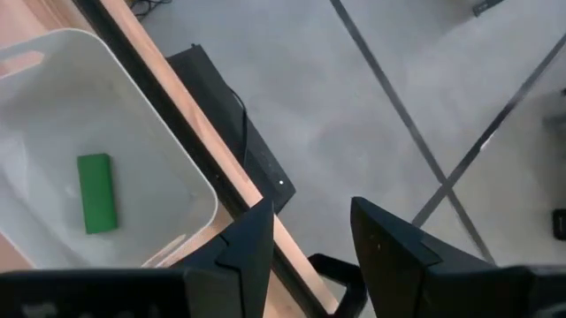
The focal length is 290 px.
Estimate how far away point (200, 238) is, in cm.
32.1
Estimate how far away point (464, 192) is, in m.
1.83
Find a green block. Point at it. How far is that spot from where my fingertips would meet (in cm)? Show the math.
Where the fingertips would meet: at (316, 208), depth ≈ 10.9 cm
Green block: at (95, 193), depth ≈ 27.3 cm
Ahead = object depth - fingertip depth = 27.3 - 10.9 = 16.4 cm
Right of the fingertips ≈ -19.6 cm
Down from the fingertips ≈ 1.4 cm
Distance = sqrt(ahead^2 + right^2 + down^2) = sqrt(16.4^2 + (-19.6)^2 + 1.4^2) = 25.6 cm
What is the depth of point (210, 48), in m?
1.22
